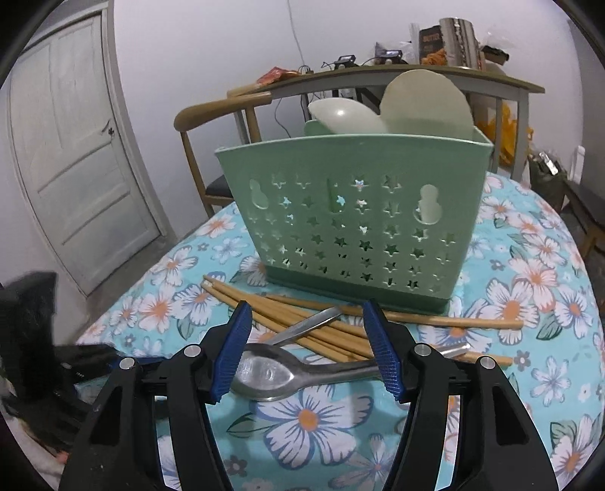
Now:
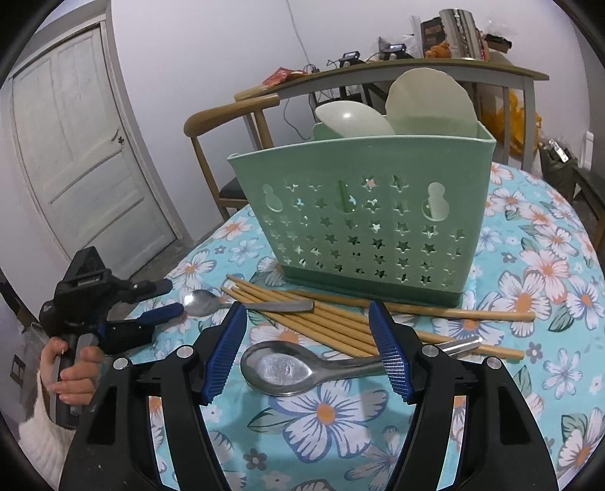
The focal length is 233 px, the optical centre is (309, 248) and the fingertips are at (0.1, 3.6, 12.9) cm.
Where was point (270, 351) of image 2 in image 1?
[250, 354]
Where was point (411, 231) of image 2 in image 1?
[400, 234]
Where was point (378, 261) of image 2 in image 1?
[364, 264]
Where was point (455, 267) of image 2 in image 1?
[443, 273]
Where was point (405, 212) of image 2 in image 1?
[396, 214]
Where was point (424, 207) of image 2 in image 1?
[415, 210]
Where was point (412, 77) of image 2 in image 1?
[410, 77]
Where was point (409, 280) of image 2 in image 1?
[396, 284]
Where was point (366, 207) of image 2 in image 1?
[355, 208]
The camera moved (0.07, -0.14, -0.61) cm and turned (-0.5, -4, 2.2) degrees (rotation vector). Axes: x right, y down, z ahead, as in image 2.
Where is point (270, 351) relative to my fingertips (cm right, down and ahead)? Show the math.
Match in image 1: (250, 354)
Lens distortion: too large to triangulate
Estimated depth ≈ 16.4 cm
Right of the camera ≈ -3.0 cm
Down from the camera ≈ 7.8 cm
From the fingertips = (right, down, depth) − fingertips = (-3.0, 7.8, 16.4) − (0.1, 3.6, 12.9) = (-3.1, 4.2, 3.5) cm
Would the fingertips close on that exact spot? no
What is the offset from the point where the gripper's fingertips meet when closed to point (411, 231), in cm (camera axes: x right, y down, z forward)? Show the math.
Match in image 1: (400, 234)
Lens distortion: small
Corrected for the turn = (400, 234) rotated by (0.5, 4, -2.2) degrees = (419, 228)
Disparity in x = 419 − 411 = 8 px, too small to triangulate
Estimated depth ≈ 13.9 cm
Right of the camera ≈ 6.6 cm
Down from the camera ≈ -1.1 cm
From the fingertips = (right, down, depth) − fingertips = (6.6, -1.1, 13.9) − (0.1, 3.6, 12.9) = (6.5, -4.7, 1.0) cm
Would the fingertips close on that exact spot? no
